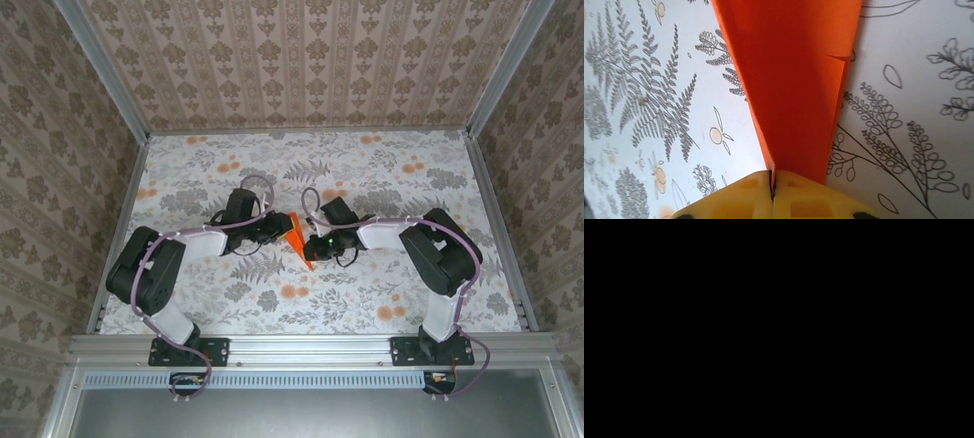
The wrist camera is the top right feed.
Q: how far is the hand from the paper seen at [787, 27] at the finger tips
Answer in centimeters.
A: Roughly 5.6 cm
